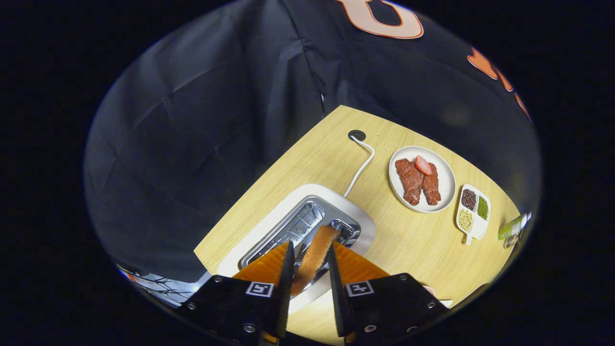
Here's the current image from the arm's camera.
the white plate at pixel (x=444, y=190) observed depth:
29.5 cm
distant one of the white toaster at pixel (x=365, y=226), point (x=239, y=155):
point (x=239, y=155)
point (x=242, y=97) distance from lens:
55.7 cm
